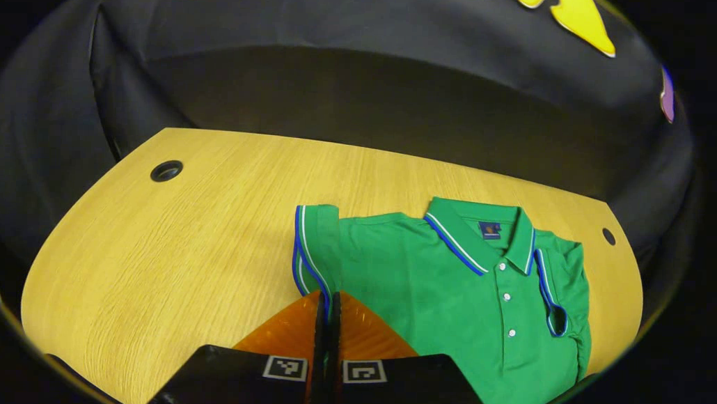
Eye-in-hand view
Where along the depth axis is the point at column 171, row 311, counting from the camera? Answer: 13.2cm
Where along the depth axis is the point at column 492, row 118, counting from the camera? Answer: 26.7cm
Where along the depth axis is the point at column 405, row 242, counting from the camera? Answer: 22.4cm
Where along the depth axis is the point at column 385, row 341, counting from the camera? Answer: 8.1cm
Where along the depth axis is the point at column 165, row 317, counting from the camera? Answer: 12.4cm
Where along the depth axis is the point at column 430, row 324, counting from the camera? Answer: 15.7cm
